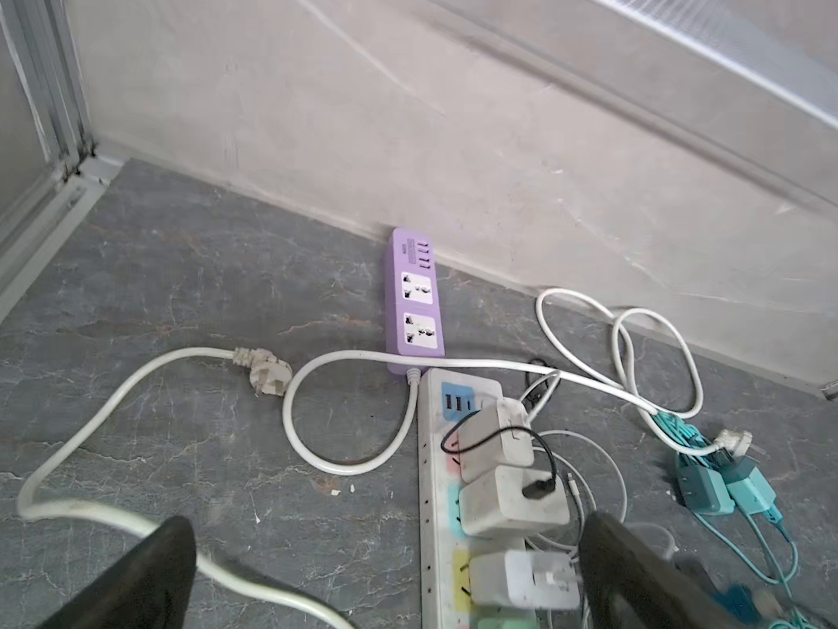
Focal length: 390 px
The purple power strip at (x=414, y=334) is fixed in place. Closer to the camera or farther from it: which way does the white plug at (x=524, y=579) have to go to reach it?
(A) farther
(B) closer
A
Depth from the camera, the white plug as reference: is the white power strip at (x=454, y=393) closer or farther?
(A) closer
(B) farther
B
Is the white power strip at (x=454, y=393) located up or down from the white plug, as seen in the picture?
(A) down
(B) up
B
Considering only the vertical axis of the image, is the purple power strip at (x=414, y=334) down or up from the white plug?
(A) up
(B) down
A
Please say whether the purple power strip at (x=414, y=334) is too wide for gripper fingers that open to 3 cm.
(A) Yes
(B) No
A
